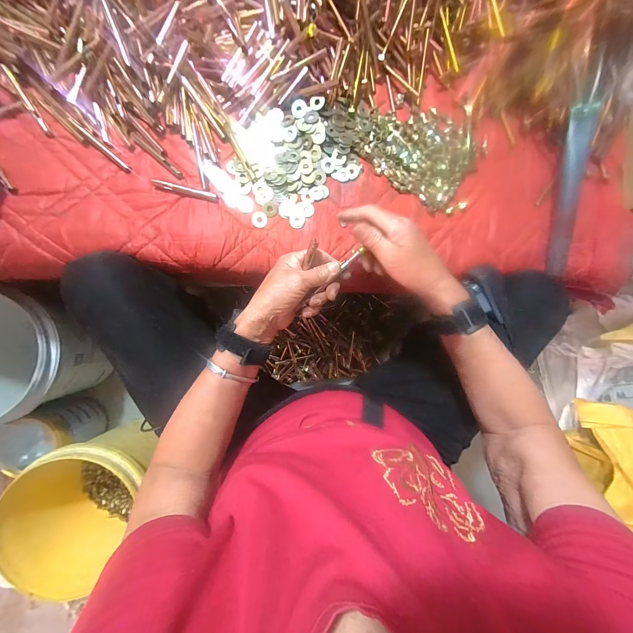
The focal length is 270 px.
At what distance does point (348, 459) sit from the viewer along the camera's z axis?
27.3 cm

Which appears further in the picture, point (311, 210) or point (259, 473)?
point (311, 210)

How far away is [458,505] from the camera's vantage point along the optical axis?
240 mm

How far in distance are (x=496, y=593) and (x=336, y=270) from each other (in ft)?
0.957

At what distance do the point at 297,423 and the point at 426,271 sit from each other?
0.240 meters

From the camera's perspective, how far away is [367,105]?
426 millimetres

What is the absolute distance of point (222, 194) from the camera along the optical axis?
0.399 meters

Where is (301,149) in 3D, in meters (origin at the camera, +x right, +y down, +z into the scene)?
(-0.022, -0.250, 0.405)

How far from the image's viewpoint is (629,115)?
1.573 ft

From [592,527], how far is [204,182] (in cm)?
54.6

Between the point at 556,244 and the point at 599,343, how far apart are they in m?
0.744

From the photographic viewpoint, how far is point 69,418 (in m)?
0.700

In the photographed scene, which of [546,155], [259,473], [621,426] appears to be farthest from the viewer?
[621,426]

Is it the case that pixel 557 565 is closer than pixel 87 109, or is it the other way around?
pixel 557 565

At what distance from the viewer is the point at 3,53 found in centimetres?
35.8

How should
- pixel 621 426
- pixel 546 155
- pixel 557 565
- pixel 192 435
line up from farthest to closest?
pixel 621 426 → pixel 546 155 → pixel 192 435 → pixel 557 565

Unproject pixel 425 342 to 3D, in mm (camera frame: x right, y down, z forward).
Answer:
(187, 45, 465)

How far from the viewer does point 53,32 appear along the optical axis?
365 millimetres

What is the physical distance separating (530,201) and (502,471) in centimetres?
41.2

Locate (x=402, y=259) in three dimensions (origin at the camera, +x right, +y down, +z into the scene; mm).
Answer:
(95, -62, 298)

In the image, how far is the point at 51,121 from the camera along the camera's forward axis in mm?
378

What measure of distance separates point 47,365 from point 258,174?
0.585 m
